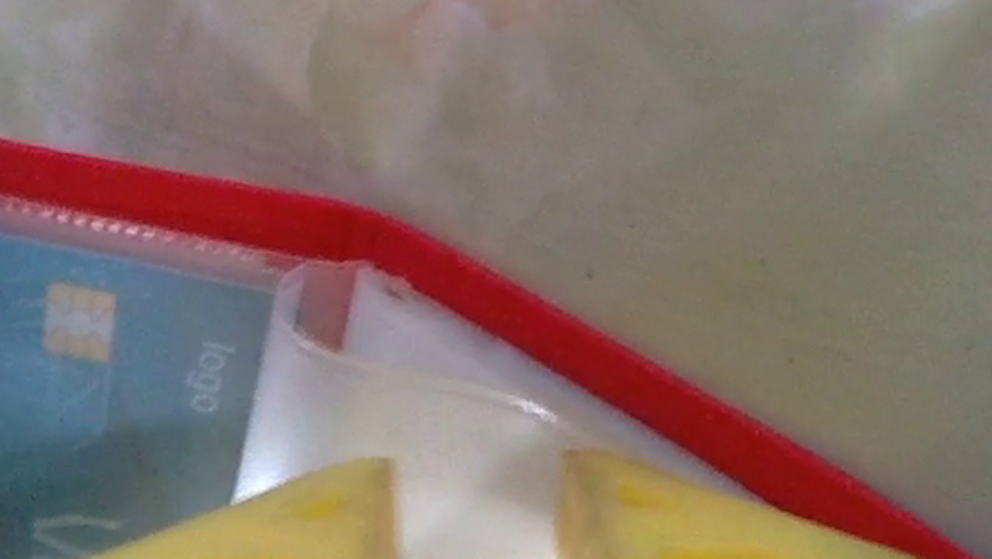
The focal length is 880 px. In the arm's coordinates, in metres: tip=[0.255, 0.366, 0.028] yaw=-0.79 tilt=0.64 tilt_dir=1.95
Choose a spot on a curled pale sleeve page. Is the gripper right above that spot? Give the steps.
Curled pale sleeve page: at (458, 409)
Spot straight below the gripper: (482, 495)
Error right in the image ≈ -0.004 m
Error up in the image ≈ 0.009 m
Image right, in the arm's axes = (cos(yaw), sin(yaw)) = (cos(-0.79), sin(-0.79)) = (0.704, -0.710)
Image up, in the arm's axes = (-sin(yaw), cos(yaw)) = (0.710, 0.704)
Move = error right * image right + error up * image up = -0.004 * (0.704, -0.710) + 0.009 * (0.710, 0.704) = (0.004, 0.009) m
Goal = tip + move = (0.255, 0.366) + (0.004, 0.009) = (0.259, 0.375) m
Distance to move = sqrt(0.004^2 + 0.009^2) = 0.010 m
Lined up (within 0.02 m)? 0.010 < 0.02, so yes
